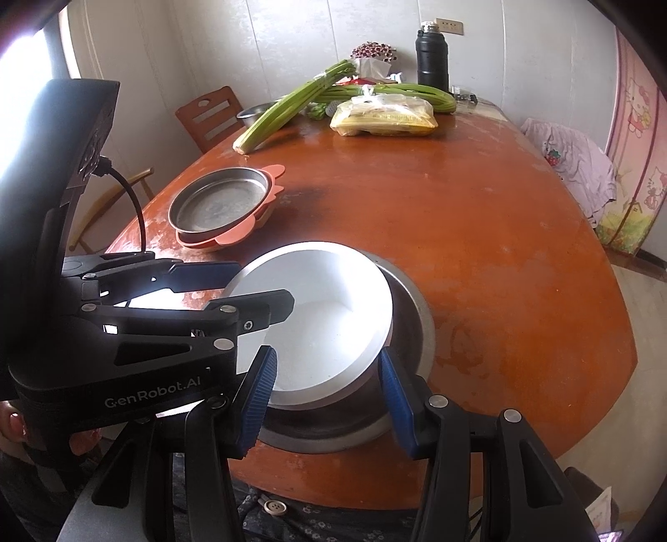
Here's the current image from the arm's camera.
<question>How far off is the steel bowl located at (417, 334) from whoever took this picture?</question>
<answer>14.5 centimeters.</answer>
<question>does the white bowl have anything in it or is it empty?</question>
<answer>The white bowl is empty.</answer>
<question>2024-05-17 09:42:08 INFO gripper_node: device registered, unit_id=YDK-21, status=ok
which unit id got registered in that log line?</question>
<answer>The registered unit id is YDK-21.</answer>
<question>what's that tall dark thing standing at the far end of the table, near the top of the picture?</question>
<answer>It's a black bottle, standing near the wall.</answer>
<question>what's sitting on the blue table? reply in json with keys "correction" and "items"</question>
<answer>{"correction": "the table is reddish-brown, not blue", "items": ["bowls", "round metal pan", "green stalks", "plastic bag", "black bottle"]}</answer>
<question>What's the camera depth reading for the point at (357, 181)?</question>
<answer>34.2 centimeters.</answer>
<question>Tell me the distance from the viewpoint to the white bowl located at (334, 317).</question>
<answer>15.9 centimeters.</answer>
